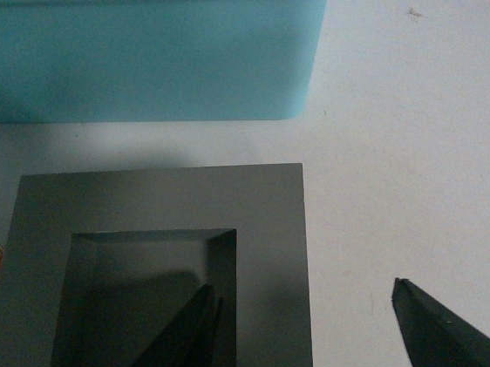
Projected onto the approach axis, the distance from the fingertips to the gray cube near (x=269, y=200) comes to 1.2 cm.
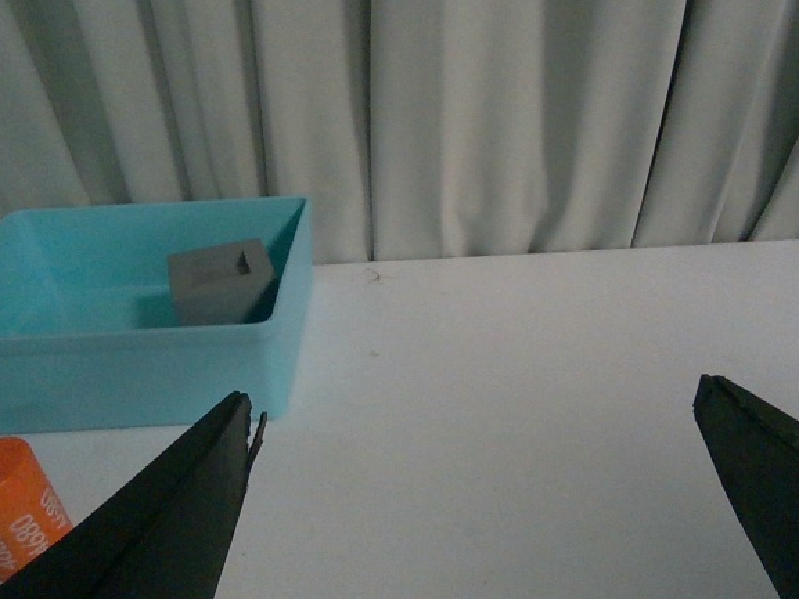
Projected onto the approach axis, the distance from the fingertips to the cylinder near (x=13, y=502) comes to 13.0 cm.
